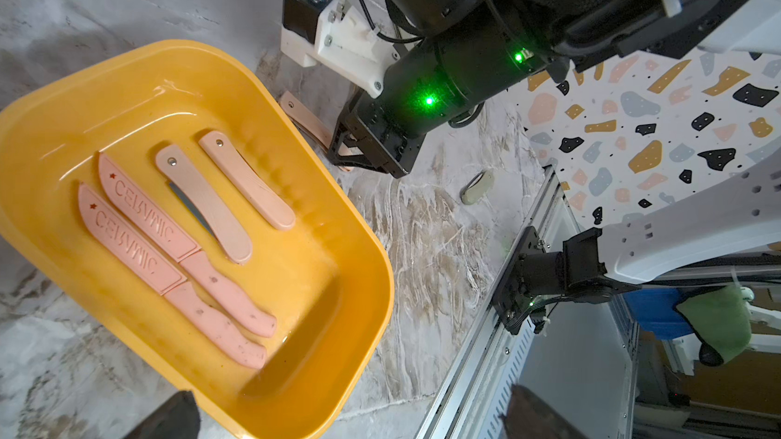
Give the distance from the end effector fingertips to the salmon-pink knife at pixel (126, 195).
approx 20.5 cm
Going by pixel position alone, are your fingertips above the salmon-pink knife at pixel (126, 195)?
No.
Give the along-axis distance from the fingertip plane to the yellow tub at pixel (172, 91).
Looks like 18.0 cm.
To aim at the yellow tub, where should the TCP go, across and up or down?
Roughly 12.9 cm to the left and 6.8 cm up.
